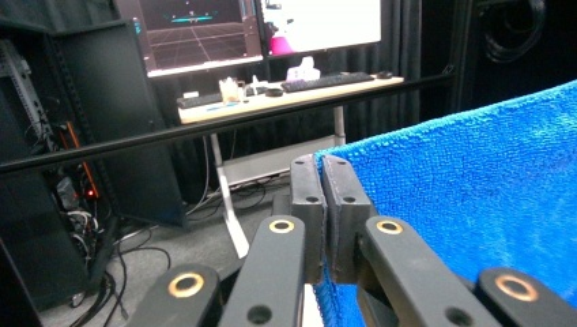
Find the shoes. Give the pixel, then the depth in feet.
Not in frame.

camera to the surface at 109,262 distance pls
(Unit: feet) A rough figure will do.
5 feet.

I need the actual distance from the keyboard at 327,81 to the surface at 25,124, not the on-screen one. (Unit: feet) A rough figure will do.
5 feet.

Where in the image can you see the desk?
286,96

